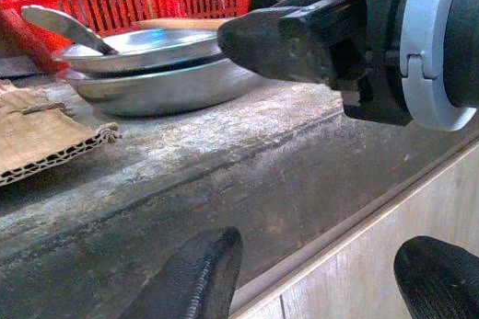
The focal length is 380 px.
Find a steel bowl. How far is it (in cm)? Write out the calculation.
Position in the image: (186, 89)
Edge pixels: (78, 94), (257, 82)
Apparent size = √((257 - 78)² + (94 - 82)²) = 179 px
Real size ≈ 11.5 cm
Depth = focal length × real size / apparent size = 380 × 11.5 / 179 = 24.4 cm
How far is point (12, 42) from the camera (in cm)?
45.1
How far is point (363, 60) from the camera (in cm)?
11.8
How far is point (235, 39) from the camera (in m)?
0.15
